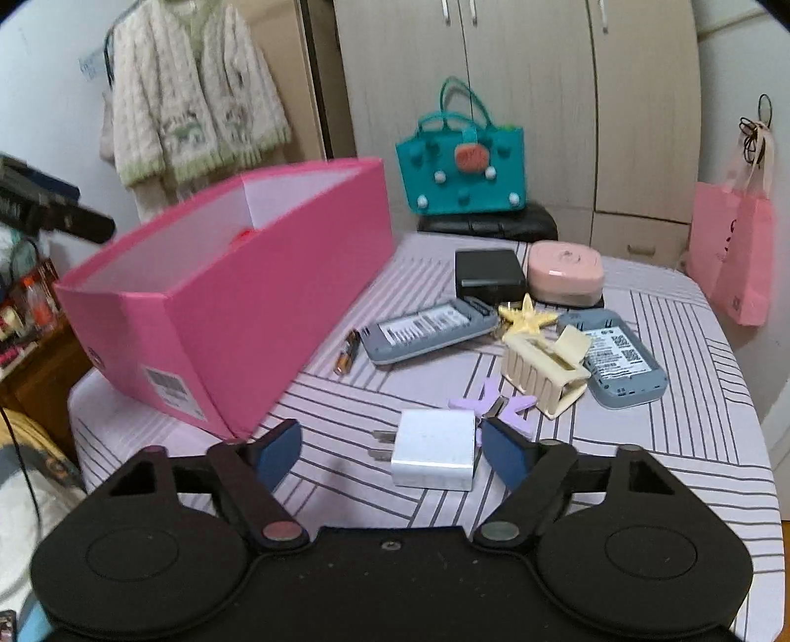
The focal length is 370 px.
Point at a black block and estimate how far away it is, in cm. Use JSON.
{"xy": [489, 277], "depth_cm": 29.7}
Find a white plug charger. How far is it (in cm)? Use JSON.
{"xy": [435, 452], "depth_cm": 16.7}
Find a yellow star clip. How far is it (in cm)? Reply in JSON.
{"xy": [526, 316], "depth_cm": 26.6}
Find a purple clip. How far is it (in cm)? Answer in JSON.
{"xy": [499, 403], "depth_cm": 20.6}
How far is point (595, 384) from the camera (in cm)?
20.3
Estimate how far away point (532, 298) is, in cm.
30.6
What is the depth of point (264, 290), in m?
0.20
